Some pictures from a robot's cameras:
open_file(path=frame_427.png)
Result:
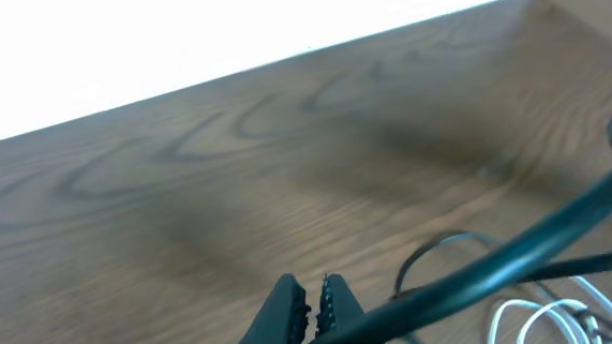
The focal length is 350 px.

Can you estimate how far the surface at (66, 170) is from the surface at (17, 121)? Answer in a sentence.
Taking depth into account, the surface at (17, 121) and the surface at (66, 170) are 0.082m apart.
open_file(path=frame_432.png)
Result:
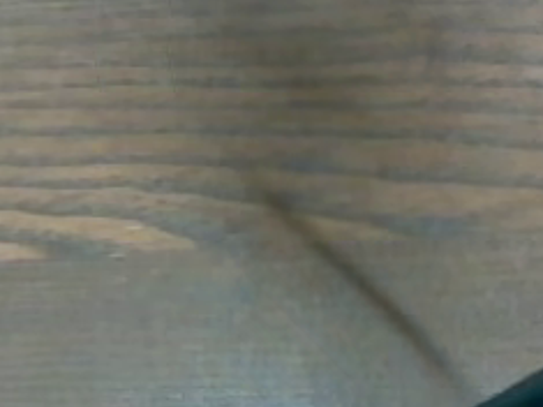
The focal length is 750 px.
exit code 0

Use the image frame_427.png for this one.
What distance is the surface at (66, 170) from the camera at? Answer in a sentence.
The image puts the surface at (66, 170) at a depth of 0.389m.
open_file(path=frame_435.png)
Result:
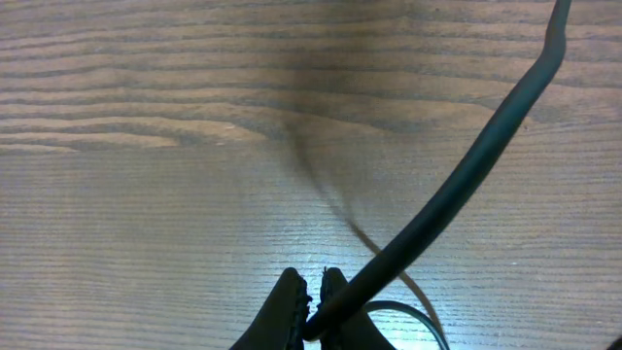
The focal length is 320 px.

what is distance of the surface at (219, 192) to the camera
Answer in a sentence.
In this image, the depth of the surface at (219, 192) is roughly 0.206m.
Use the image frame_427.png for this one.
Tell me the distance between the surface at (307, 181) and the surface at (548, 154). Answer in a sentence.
The segment joining the surface at (307, 181) and the surface at (548, 154) has a length of 0.356m.
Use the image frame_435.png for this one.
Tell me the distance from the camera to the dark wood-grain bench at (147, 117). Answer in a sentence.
The image puts the dark wood-grain bench at (147, 117) at a depth of 0.210m.
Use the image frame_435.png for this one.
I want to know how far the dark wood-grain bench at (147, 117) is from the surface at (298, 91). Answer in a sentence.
The estimated distance from the surface at (298, 91) to the dark wood-grain bench at (147, 117) is 0.104m.
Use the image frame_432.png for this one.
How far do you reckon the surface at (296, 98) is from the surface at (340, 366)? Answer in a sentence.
A string stretched from the surface at (296, 98) to the surface at (340, 366) would measure 0.103m.
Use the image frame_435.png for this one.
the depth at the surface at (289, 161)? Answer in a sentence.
The surface at (289, 161) has a depth from the camera of 0.200m.
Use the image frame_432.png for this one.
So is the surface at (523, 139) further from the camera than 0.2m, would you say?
yes
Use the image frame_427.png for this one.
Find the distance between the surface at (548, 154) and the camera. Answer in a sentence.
The distance between the lens and the surface at (548, 154) is 0.489m.
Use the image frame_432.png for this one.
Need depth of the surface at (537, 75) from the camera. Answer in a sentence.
The camera's distance to the surface at (537, 75) comes out to 0.285m.
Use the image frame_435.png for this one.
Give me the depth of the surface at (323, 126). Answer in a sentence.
Along the camera's viewing axis, the surface at (323, 126) is 0.197m out.
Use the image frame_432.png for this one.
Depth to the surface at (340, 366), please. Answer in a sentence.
The distance between the lens and the surface at (340, 366) is 0.271m.
